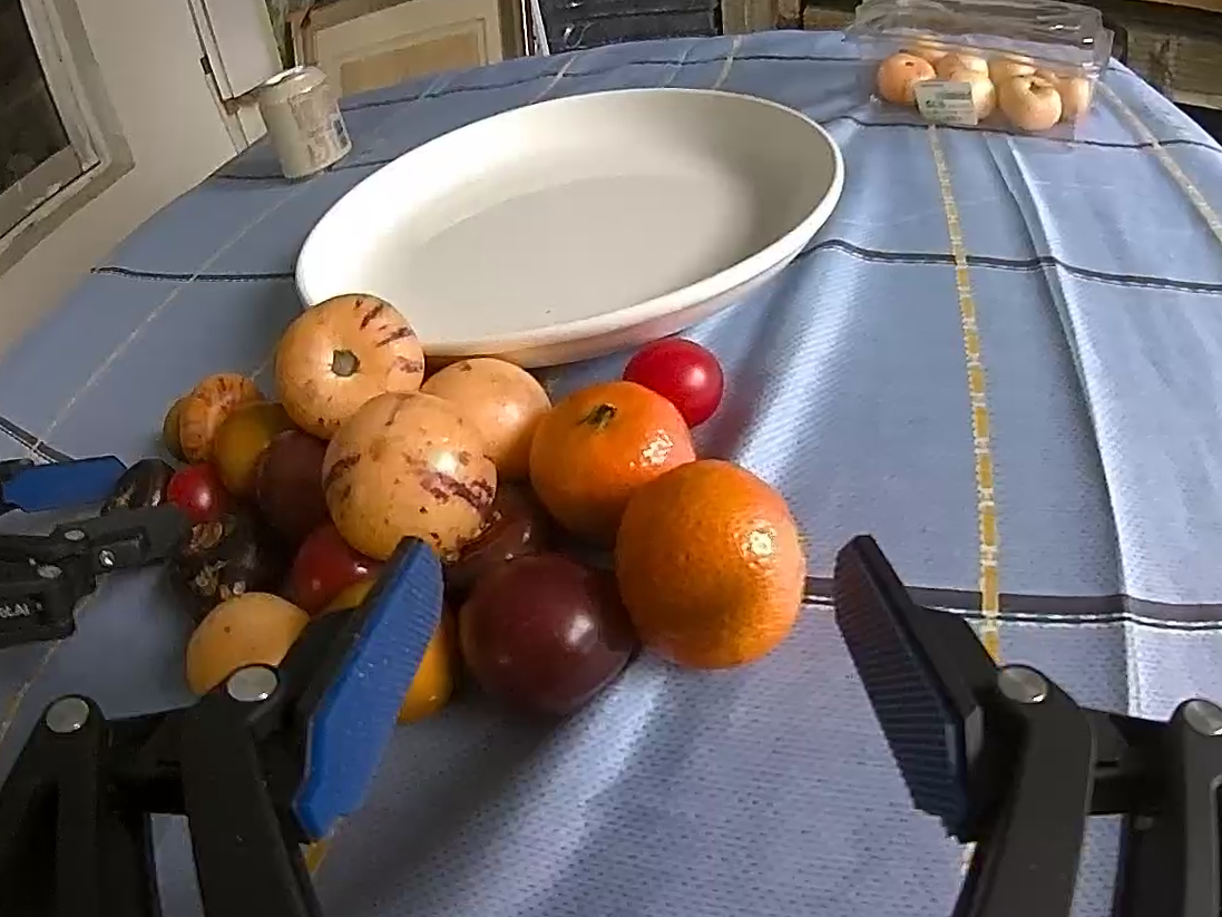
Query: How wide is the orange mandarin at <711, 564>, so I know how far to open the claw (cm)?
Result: 4.1 cm
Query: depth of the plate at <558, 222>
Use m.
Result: 0.343 m
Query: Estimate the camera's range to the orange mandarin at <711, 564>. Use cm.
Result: 13.6 cm
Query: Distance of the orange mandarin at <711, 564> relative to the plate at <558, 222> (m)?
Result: 0.244 m
